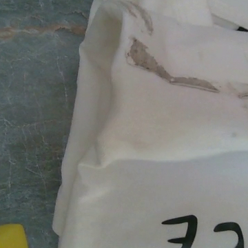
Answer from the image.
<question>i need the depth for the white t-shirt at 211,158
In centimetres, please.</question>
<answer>13.9 cm</answer>
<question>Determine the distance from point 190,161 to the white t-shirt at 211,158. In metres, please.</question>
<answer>0.012 m</answer>
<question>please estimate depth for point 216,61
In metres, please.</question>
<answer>0.135 m</answer>
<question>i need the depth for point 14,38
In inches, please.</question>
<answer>6.2 in</answer>
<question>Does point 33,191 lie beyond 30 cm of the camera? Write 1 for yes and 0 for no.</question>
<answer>0</answer>
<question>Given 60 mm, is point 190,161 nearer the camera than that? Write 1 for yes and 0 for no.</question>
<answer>0</answer>
